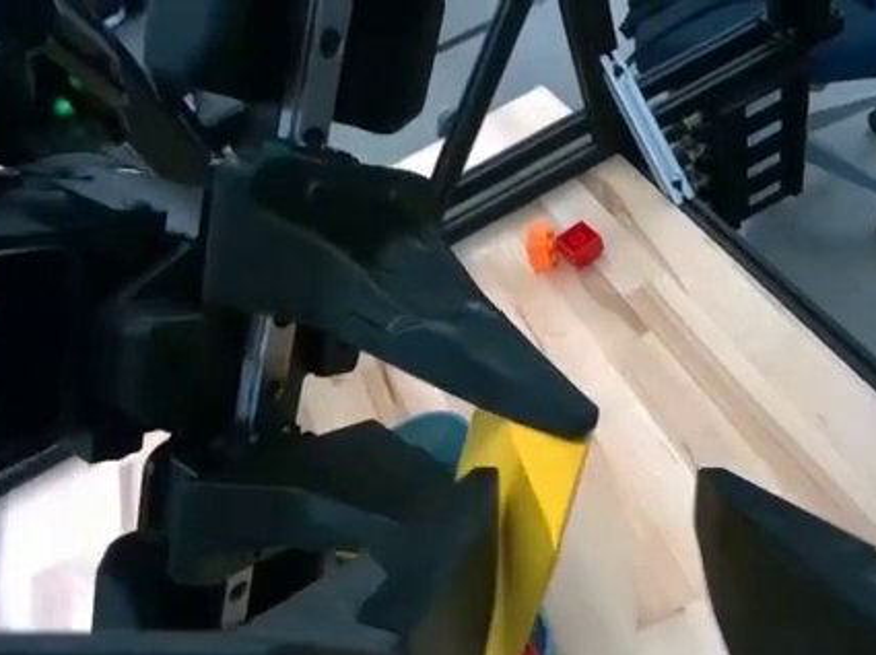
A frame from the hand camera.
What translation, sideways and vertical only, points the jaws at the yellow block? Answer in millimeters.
left 11, then up 4
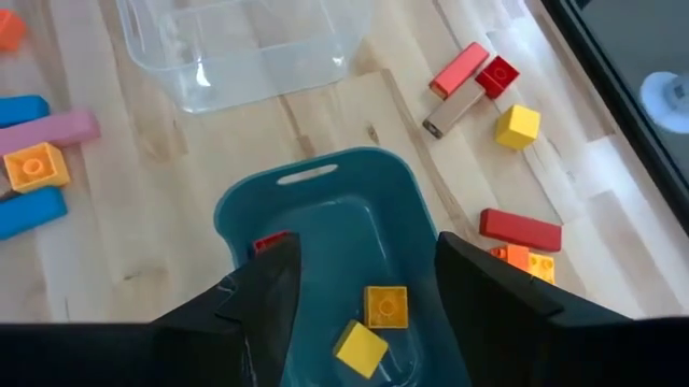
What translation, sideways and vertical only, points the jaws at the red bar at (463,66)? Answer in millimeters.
right 118, then up 50
